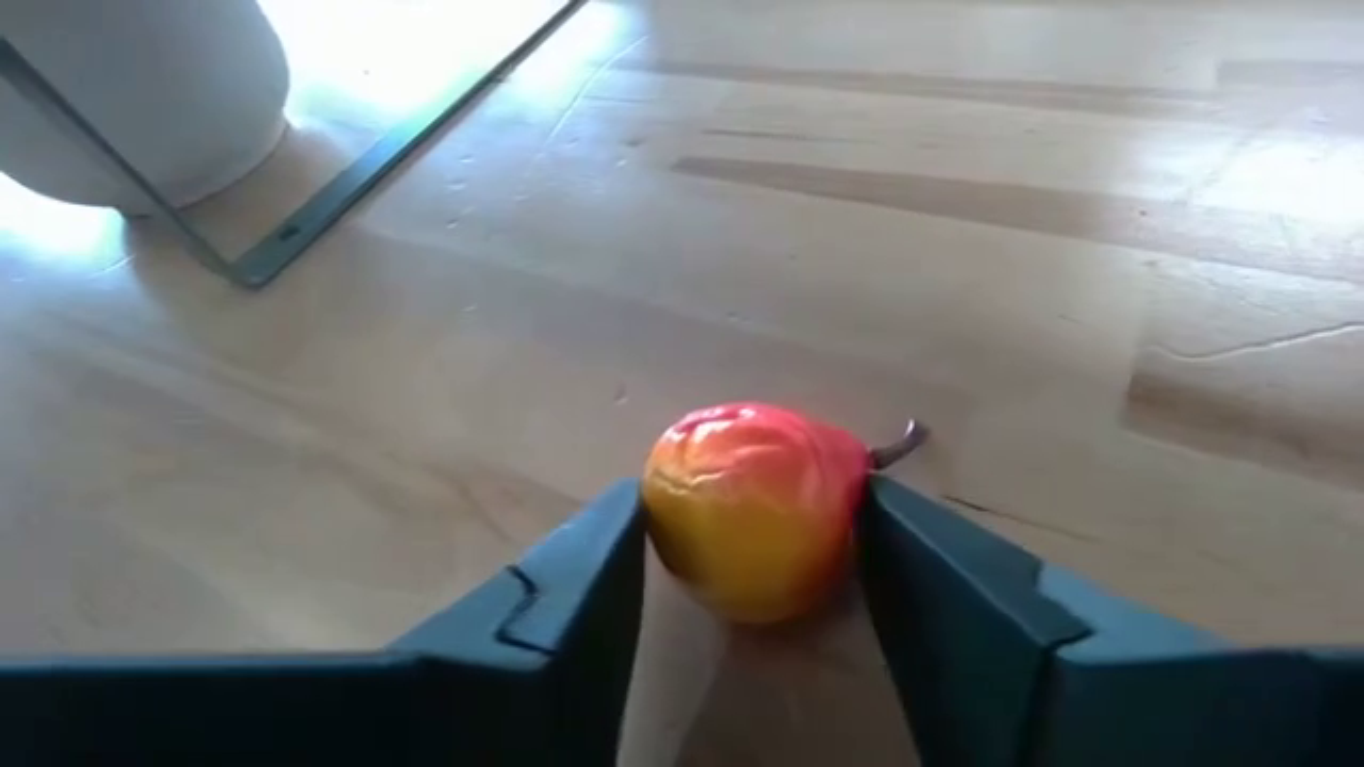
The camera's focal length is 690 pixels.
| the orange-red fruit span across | 3 cm |
